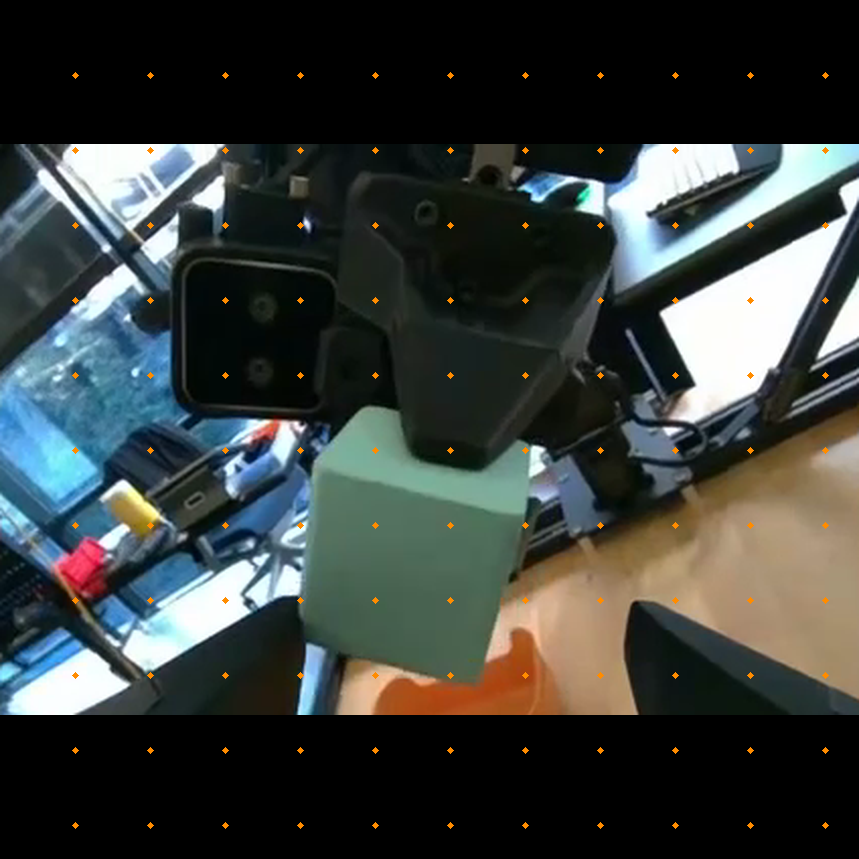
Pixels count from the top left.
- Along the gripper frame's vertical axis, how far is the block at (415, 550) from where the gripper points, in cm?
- up: 1.8 cm
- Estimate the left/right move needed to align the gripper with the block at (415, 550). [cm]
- left: 0.9 cm
